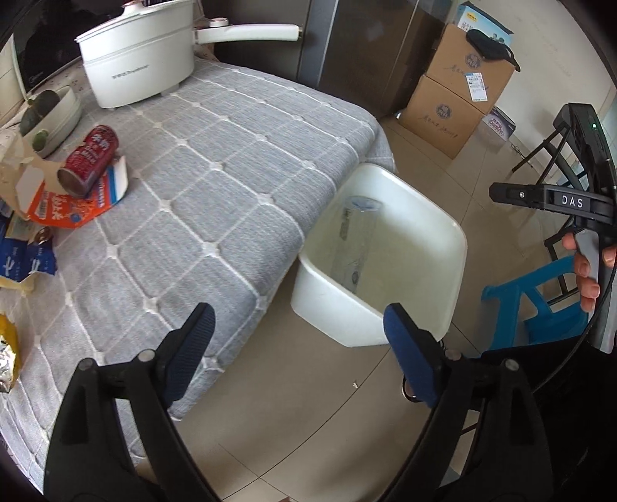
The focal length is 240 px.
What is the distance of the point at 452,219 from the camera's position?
1.083ft

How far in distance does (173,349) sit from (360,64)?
2.358ft

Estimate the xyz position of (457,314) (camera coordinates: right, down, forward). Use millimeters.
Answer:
(455, 203, 544)

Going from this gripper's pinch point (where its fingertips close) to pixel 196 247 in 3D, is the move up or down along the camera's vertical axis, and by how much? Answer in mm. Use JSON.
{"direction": "up", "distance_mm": 31}

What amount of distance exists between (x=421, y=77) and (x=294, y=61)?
656 mm

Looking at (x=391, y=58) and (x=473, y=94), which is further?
(x=473, y=94)

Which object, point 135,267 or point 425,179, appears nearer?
point 135,267

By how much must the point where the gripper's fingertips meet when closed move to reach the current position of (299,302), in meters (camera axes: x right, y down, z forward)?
(0.001, 0.071, 0.285)

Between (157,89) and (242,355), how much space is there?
526 millimetres

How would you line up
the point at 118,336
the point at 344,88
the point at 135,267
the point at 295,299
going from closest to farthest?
1. the point at 118,336
2. the point at 135,267
3. the point at 295,299
4. the point at 344,88

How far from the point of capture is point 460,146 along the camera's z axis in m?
0.850

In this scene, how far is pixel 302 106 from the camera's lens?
1.056ft

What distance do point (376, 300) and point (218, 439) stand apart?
1.470ft

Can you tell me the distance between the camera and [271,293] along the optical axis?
0.703 ft

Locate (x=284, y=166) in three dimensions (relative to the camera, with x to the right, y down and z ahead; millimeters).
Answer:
(-16, -84, 251)

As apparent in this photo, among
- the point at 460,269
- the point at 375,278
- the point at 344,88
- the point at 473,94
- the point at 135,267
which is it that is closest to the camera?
the point at 135,267

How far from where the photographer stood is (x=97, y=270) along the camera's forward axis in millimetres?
162

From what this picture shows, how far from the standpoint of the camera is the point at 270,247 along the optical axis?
20.4 centimetres

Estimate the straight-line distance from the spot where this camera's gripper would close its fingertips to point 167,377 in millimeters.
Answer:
83

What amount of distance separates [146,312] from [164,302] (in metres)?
0.019

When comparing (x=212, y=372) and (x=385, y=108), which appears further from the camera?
(x=385, y=108)

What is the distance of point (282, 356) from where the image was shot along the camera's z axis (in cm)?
44.1

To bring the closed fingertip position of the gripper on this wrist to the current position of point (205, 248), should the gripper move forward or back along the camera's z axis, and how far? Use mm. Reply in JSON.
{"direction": "forward", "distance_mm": 62}

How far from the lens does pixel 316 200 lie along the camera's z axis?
0.237 meters

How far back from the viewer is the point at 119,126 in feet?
0.865

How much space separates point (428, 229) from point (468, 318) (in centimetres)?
40.8

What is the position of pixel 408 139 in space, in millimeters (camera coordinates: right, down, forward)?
(498, -467, 914)
